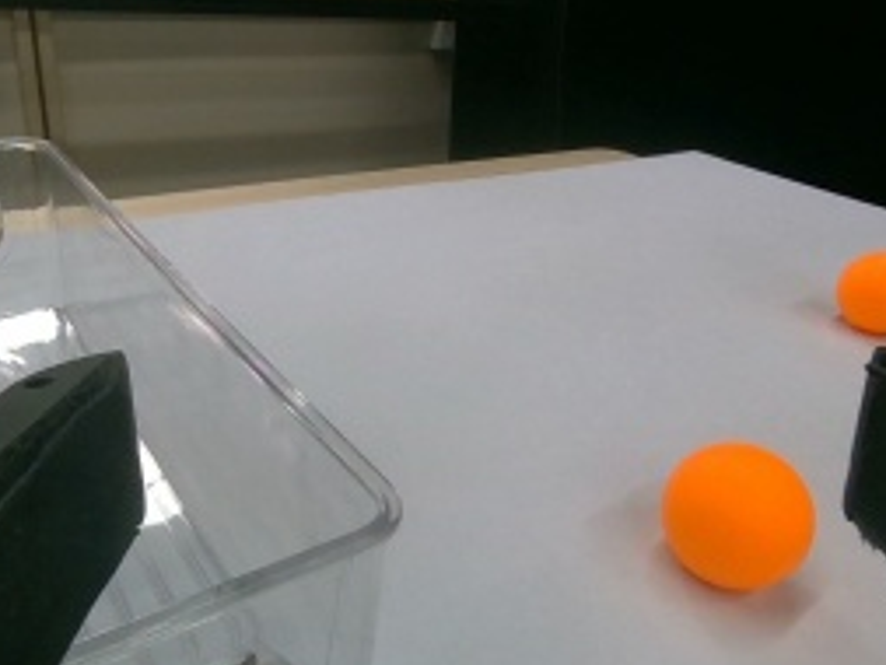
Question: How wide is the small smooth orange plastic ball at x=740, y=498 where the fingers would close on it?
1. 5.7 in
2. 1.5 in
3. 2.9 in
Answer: 2

